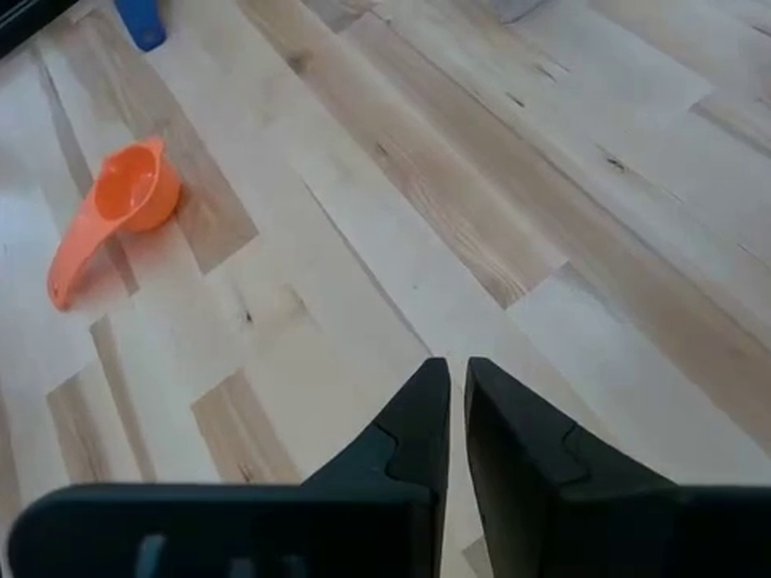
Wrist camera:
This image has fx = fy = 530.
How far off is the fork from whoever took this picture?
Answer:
I can't find the fork in this picture.
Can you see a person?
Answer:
No.
Please report the distance between the fingertips and the orange cup.
Answer:
Roughly 32.8 cm.
